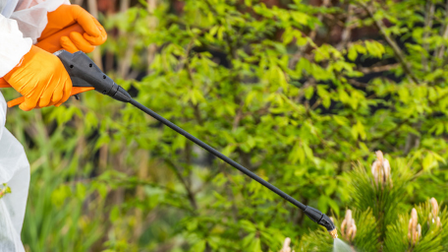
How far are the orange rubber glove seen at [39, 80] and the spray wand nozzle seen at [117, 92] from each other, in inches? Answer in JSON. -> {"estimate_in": 7.4}
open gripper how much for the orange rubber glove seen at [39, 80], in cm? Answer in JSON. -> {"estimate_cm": 10.9}
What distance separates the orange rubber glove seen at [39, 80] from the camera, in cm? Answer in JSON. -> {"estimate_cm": 153.6}
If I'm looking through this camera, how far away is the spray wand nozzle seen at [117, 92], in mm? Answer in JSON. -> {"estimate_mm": 1664}
